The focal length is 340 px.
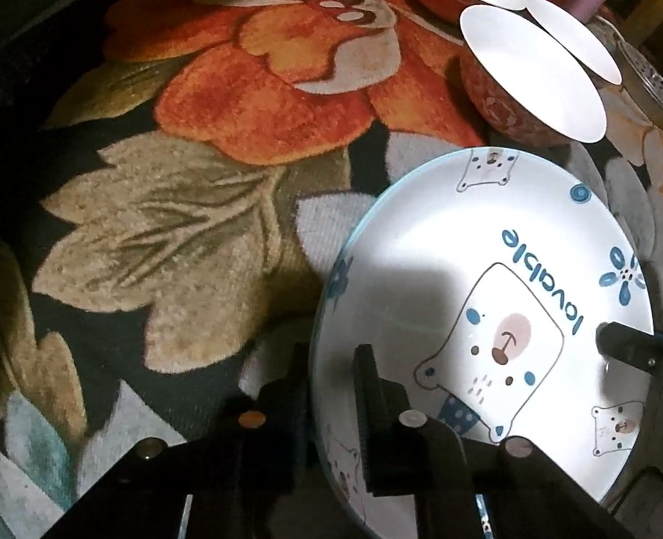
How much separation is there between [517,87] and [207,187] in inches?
8.03

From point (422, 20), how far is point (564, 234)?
197 millimetres

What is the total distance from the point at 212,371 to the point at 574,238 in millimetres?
187

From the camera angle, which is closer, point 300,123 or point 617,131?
point 300,123

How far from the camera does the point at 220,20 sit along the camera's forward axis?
181 mm

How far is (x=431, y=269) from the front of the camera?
14.4 centimetres

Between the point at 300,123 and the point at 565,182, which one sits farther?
the point at 300,123

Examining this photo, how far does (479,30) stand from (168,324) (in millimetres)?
239

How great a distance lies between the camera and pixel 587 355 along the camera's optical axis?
146mm

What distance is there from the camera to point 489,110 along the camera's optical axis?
16.2cm

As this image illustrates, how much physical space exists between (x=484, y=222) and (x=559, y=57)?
0.155m

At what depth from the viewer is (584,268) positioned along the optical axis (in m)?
0.148

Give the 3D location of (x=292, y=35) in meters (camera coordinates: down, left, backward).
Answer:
(-0.152, 0.026, -0.185)

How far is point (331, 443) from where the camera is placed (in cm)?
10.4

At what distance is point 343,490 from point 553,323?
0.438ft

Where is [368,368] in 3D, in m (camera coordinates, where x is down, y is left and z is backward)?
(0.031, -0.011, -0.102)

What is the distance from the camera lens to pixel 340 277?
117 mm

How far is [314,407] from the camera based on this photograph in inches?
3.99

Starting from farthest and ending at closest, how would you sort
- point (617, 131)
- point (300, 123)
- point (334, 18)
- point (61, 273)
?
1. point (617, 131)
2. point (334, 18)
3. point (300, 123)
4. point (61, 273)

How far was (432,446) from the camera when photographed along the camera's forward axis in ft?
0.218

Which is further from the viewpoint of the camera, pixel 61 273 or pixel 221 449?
pixel 61 273

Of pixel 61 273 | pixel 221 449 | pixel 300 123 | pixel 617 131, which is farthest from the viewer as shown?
pixel 617 131

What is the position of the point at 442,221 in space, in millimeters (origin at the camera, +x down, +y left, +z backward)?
(-21, -49, -145)
